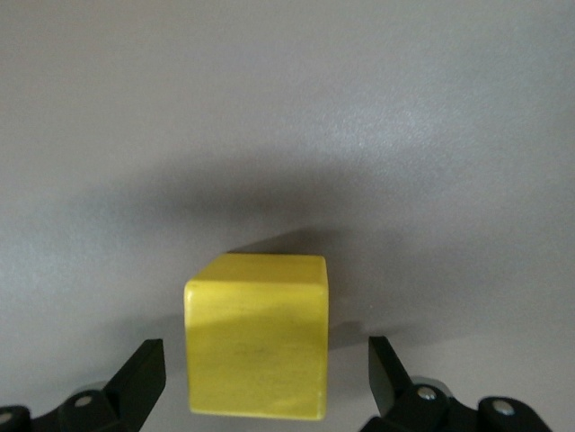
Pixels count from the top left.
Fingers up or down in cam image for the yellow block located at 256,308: up
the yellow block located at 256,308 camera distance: 12.9 cm
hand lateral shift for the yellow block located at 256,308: left: 0.2 cm
